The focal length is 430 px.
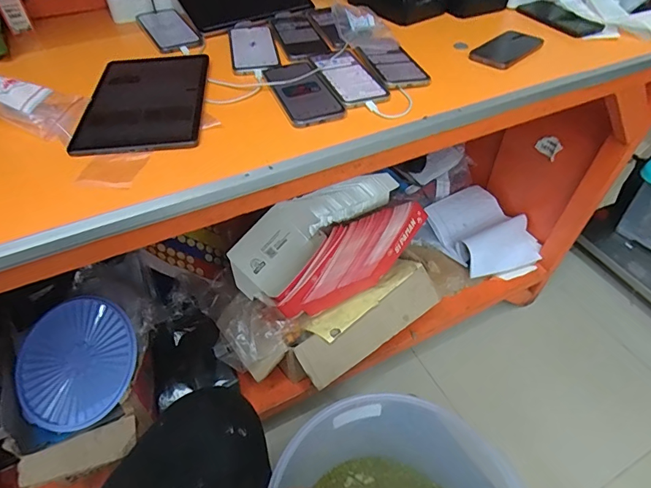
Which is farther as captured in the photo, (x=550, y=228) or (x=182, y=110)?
(x=550, y=228)

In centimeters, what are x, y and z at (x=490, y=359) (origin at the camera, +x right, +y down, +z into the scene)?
(54.5, 38.2, 141.0)

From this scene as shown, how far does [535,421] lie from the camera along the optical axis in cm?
133.2

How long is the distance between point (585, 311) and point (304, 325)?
3.466ft

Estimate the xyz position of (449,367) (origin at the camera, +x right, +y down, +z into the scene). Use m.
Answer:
(0.396, 0.396, 1.364)

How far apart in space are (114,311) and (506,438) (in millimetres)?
1158

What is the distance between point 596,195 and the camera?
3.527 feet

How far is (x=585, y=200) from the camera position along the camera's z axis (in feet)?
3.710

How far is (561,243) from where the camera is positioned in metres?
1.263

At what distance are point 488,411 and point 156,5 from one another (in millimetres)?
1396

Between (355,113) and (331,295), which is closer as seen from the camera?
(355,113)

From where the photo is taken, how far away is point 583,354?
1.426 metres

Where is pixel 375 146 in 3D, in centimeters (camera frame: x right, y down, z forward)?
(6.7, -13.0, 56.8)

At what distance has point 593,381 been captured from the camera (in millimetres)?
1393

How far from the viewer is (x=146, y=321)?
870mm

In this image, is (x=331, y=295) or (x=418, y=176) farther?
(x=418, y=176)

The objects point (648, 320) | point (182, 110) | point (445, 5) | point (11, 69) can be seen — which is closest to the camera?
point (182, 110)

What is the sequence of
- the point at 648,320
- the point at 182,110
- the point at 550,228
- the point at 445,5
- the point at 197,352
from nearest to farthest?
the point at 182,110 → the point at 445,5 → the point at 197,352 → the point at 550,228 → the point at 648,320

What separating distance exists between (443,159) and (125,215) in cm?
115.5

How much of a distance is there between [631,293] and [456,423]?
1.404m

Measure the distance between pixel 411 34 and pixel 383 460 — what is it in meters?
0.725

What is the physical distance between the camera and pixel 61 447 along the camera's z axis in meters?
0.791

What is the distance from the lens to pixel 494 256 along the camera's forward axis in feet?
4.168
